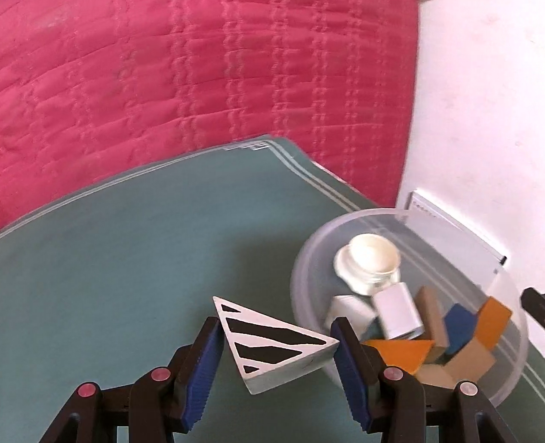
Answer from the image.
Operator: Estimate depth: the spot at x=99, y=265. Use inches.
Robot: 9.9 inches
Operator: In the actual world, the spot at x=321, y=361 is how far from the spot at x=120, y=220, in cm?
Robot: 32.1 centimeters
